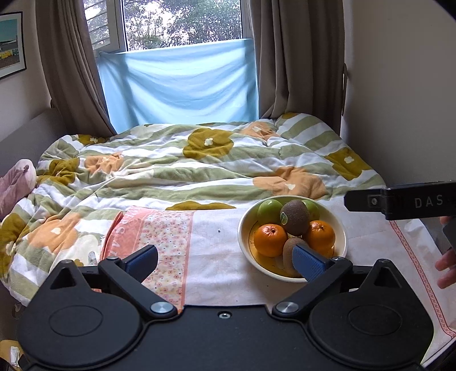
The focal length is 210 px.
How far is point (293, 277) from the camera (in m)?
0.30
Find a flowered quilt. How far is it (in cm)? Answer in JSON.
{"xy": [216, 165], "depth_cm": 93.2}
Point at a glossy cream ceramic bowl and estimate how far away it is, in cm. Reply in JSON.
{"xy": [250, 222], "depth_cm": 40.5}
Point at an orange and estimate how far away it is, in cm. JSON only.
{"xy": [270, 237], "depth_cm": 33.3}
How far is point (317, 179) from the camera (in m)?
0.79
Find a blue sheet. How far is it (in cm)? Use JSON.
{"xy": [208, 81], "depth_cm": 137.3}
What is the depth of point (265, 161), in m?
0.90
